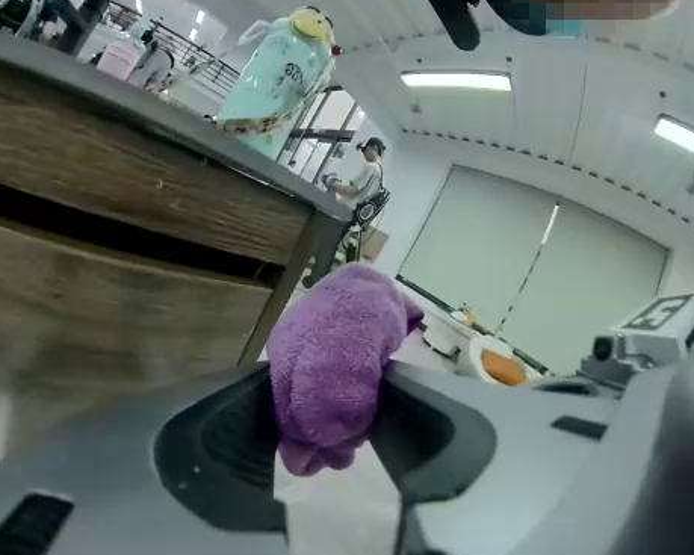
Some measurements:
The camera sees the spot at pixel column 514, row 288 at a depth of 282.4 cm.
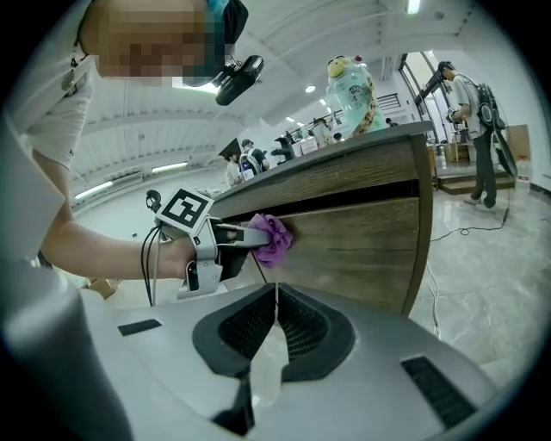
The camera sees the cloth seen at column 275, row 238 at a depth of 24.6 cm.
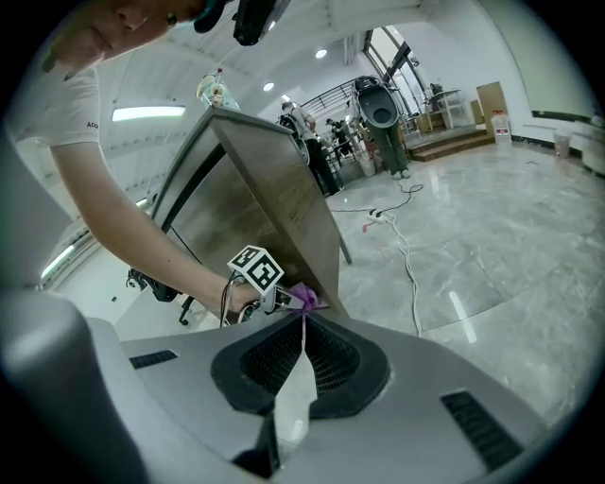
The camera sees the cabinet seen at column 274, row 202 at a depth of 27.5 cm.
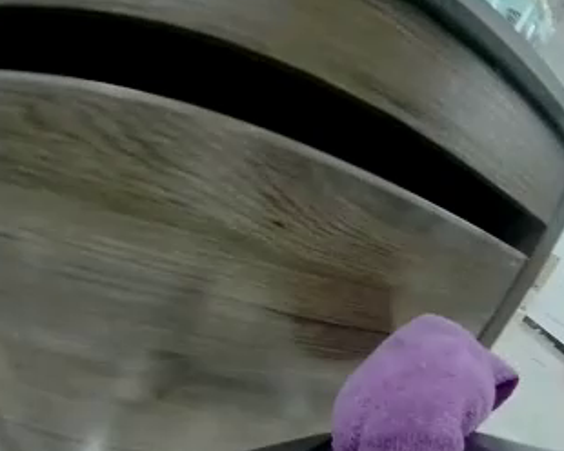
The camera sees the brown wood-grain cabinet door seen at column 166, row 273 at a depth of 11.9 cm.
